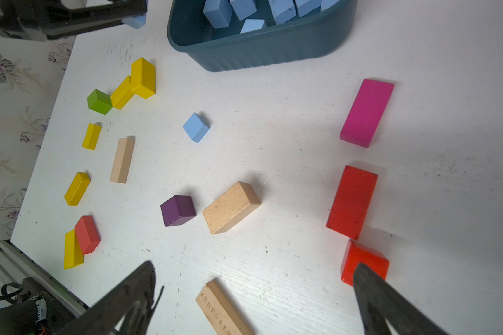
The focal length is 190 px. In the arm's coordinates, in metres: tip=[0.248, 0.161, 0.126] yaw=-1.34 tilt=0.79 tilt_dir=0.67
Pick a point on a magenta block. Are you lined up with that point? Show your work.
Magenta block: pixel (372, 99)
Spot straight below the gripper: (299, 242)
Gap right in the image ≈ 0.080 m
Gap up in the image ≈ 0.131 m
Image right, in the arm's axes = (cos(yaw), sin(yaw)) = (cos(-1.34), sin(-1.34)) = (0.229, -0.973)
Image up, in the arm's axes = (-sin(yaw), cos(yaw)) = (0.973, 0.229)
Move = gap right × image right + gap up × image up = 0.080 × (0.229, -0.973) + 0.131 × (0.973, 0.229) = (0.146, -0.048) m
Goal = tip + move = (0.248, 0.161) + (0.146, -0.048) = (0.394, 0.113) m
Length of the move = √(0.146² + (-0.048)²) = 0.154 m
Lined up (within 0.02 m)? 0.154 ≥ 0.02, so no
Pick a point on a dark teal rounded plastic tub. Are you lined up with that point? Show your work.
Dark teal rounded plastic tub: pixel (308, 36)
Spot straight below the gripper: (299, 242)
Gap right in the image ≈ 0.027 m
Gap up in the image ≈ 0.197 m
Image right, in the arm's axes = (cos(yaw), sin(yaw)) = (cos(-1.34), sin(-1.34)) = (0.229, -0.973)
Image up, in the arm's axes = (-sin(yaw), cos(yaw)) = (0.973, 0.229)
Move = gap right × image right + gap up × image up = 0.027 × (0.229, -0.973) + 0.197 × (0.973, 0.229) = (0.198, 0.019) m
Goal = tip + move = (0.248, 0.161) + (0.198, 0.019) = (0.446, 0.180) m
Length of the move = √(0.198² + 0.019²) = 0.199 m
Lined up (within 0.02 m)? 0.199 ≥ 0.02, so no
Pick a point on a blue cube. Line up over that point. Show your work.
Blue cube: pixel (196, 128)
Spot straight below the gripper: (299, 242)
Gap right in the image ≈ -0.137 m
Gap up in the image ≈ 0.139 m
Image right, in the arm's axes = (cos(yaw), sin(yaw)) = (cos(-1.34), sin(-1.34)) = (0.229, -0.973)
Image up, in the arm's axes = (-sin(yaw), cos(yaw)) = (0.973, 0.229)
Move = gap right × image right + gap up × image up = -0.137 × (0.229, -0.973) + 0.139 × (0.973, 0.229) = (0.104, 0.165) m
Goal = tip + move = (0.248, 0.161) + (0.104, 0.165) = (0.352, 0.326) m
Length of the move = √(0.104² + 0.165²) = 0.195 m
Lined up before moving (within 0.02 m)? 0.195 ≥ 0.02, so no
